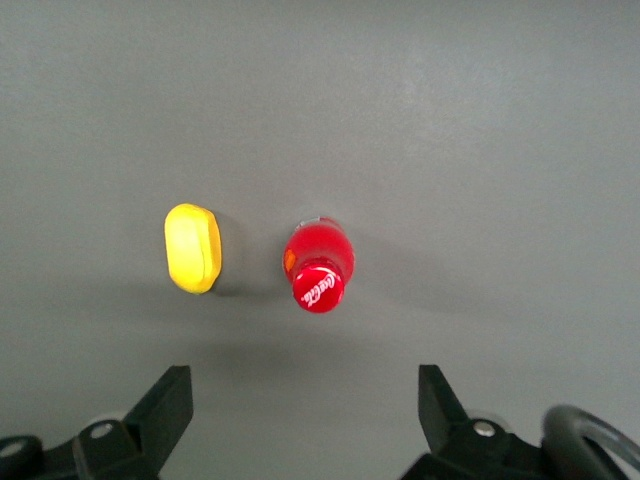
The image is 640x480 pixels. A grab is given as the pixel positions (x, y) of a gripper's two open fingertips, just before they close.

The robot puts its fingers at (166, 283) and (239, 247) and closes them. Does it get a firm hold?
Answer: Yes

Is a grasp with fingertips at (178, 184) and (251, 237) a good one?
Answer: No

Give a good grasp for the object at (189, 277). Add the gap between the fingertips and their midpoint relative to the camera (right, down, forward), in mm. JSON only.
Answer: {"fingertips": [[164, 251], [234, 242]], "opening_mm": 65, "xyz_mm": [-116, 6, 356]}

